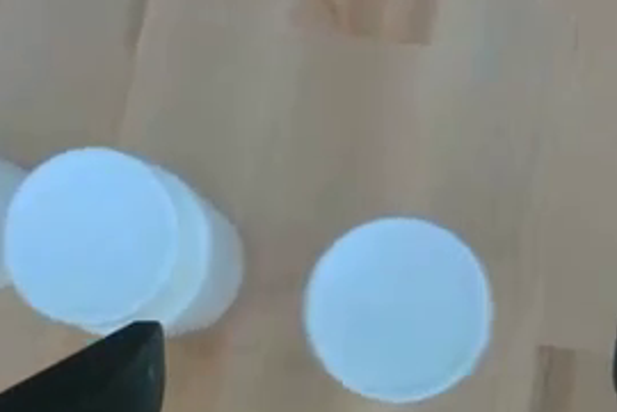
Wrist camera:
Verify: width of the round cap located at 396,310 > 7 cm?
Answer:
no
